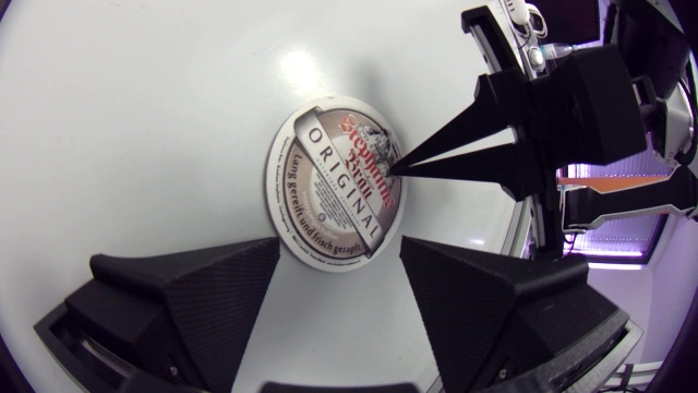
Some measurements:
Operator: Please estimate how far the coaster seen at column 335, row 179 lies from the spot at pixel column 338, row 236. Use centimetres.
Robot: 3.1 cm.
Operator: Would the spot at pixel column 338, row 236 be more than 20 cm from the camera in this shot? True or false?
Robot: False.
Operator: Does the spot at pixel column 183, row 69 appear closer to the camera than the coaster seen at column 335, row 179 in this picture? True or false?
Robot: True.
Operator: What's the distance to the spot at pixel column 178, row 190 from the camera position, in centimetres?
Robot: 8.8 cm.
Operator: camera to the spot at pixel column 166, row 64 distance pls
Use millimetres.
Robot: 82 mm.
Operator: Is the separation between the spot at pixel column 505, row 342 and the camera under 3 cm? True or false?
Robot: False.
